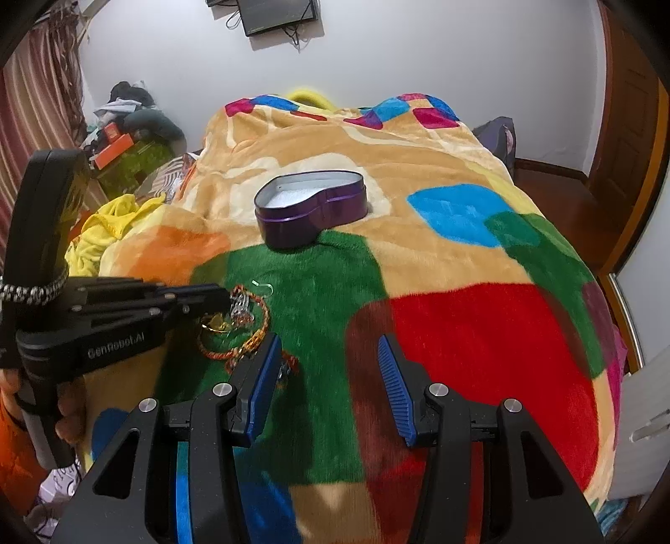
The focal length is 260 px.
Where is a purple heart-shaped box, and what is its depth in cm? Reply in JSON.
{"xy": [301, 204], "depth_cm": 18.8}
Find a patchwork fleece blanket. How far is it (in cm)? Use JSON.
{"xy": [454, 263], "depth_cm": 15.6}
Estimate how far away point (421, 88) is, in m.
1.093
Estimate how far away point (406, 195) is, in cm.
23.9
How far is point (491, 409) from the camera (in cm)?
6.5
